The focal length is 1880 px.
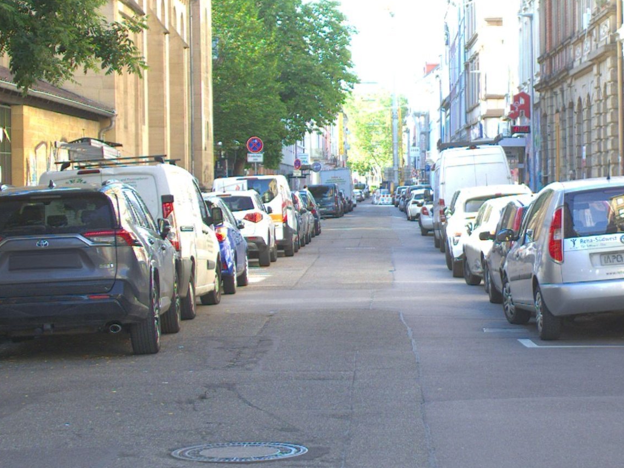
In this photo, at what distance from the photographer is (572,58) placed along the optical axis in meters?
56.9

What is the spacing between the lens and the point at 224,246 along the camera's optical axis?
24.6 meters

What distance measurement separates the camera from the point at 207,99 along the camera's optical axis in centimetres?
6976

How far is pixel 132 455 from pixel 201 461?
0.42 m

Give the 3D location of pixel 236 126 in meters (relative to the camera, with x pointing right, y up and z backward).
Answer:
(-3.09, 4.36, -76.45)

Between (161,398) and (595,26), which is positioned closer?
(161,398)

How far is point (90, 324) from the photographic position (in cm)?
1711

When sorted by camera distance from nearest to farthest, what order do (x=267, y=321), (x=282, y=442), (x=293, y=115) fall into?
(x=282, y=442)
(x=267, y=321)
(x=293, y=115)

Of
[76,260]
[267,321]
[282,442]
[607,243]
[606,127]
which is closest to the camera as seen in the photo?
[282,442]

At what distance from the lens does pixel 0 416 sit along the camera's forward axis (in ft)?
43.0

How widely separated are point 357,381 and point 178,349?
3580mm

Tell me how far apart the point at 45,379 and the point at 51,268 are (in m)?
1.76

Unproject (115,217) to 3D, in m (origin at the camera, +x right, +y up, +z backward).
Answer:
(-1.81, 0.15, -17.30)

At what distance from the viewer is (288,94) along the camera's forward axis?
77.6 metres

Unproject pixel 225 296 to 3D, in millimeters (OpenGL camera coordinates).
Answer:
(-1180, -860, -25807)

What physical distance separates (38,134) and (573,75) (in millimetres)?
22406

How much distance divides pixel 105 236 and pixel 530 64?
57.8m

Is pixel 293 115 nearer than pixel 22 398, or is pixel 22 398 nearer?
pixel 22 398

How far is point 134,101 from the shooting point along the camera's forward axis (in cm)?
4724

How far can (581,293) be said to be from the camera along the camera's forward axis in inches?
728

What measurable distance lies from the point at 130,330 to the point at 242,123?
59.5 m

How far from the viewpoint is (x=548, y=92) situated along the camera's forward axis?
61.6 meters

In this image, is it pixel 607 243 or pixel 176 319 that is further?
pixel 176 319
